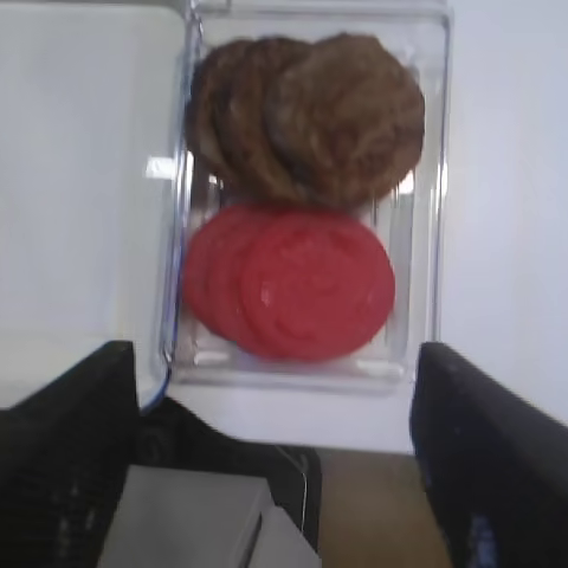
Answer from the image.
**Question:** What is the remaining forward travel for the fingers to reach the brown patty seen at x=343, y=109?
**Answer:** Roughly 17.9 cm ahead of the tips.

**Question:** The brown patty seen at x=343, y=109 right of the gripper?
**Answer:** Yep.

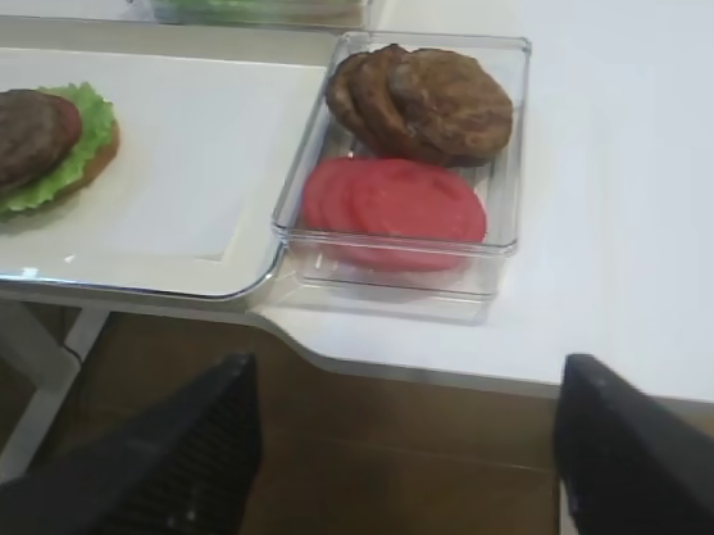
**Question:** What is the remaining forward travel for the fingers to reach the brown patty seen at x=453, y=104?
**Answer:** Roughly 30.0 cm ahead of the tips.

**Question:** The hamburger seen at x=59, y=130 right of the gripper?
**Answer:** Nope.

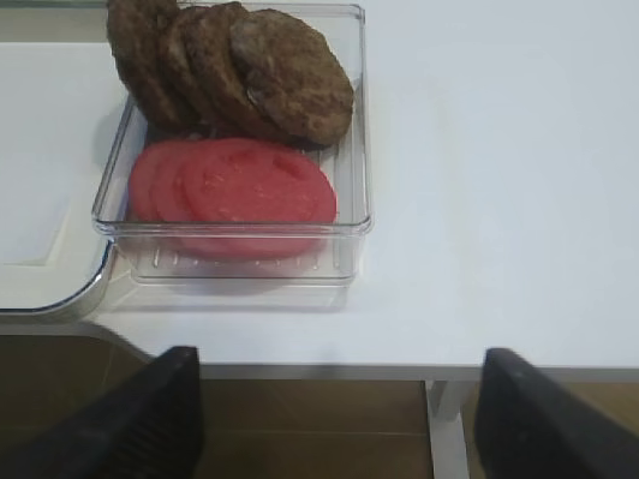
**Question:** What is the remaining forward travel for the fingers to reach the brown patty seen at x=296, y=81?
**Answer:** Roughly 26.2 cm ahead of the tips.

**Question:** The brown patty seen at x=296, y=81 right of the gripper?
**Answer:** Nope.

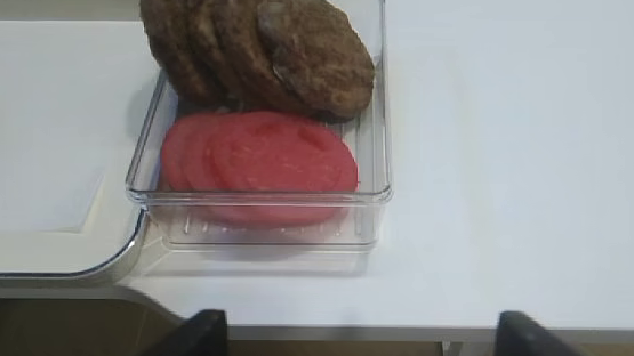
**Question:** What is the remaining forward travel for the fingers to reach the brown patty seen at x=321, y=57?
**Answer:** Roughly 26.5 cm ahead of the tips.

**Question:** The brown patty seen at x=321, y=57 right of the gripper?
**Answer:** Nope.

